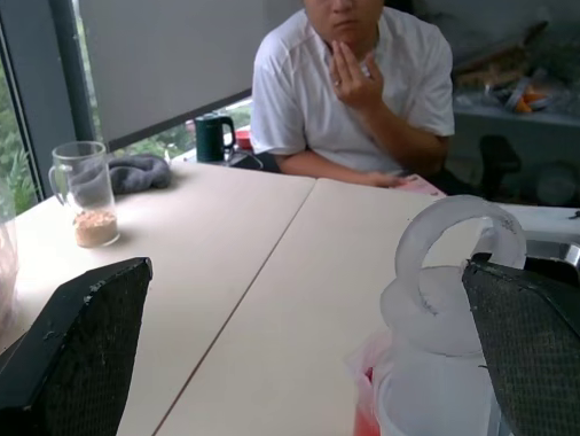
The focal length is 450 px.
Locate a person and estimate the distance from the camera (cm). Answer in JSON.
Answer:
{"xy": [349, 78], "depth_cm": 91.5}

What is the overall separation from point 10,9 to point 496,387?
4.006 feet

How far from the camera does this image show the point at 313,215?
0.68 metres

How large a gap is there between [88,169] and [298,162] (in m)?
0.59

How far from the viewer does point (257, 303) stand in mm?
480

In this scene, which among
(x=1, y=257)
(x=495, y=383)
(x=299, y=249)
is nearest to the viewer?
(x=495, y=383)

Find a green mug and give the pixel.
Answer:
(211, 138)

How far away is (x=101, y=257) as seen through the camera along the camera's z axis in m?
0.54

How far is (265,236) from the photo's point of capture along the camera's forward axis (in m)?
0.61

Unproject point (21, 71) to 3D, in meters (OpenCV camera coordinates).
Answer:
(-0.633, -0.346, 1.037)

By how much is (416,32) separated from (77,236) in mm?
792

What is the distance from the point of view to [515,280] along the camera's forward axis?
8.5cm

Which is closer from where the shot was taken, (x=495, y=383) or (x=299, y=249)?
(x=495, y=383)

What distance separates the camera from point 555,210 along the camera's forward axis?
181mm

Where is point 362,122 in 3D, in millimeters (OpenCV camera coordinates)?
(152, -201, 976)

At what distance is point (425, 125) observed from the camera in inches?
39.85

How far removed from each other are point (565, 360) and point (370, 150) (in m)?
0.98

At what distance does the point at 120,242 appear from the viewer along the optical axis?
0.58 m

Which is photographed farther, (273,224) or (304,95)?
(304,95)
